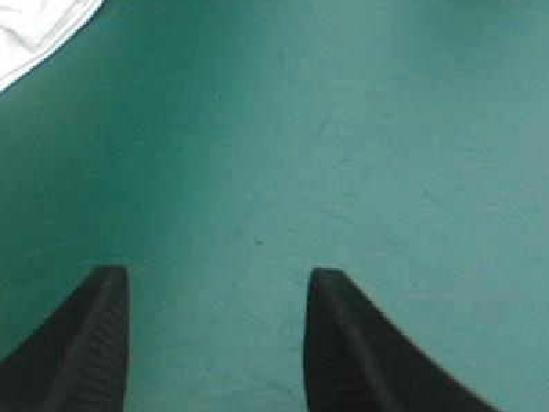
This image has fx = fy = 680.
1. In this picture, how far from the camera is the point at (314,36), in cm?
42.8 centimeters.
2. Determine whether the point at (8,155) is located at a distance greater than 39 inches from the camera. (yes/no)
No.
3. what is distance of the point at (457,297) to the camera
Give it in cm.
37.1 centimeters.
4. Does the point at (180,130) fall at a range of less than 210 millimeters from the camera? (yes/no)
No.
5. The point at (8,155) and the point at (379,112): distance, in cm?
22.5 centimeters.
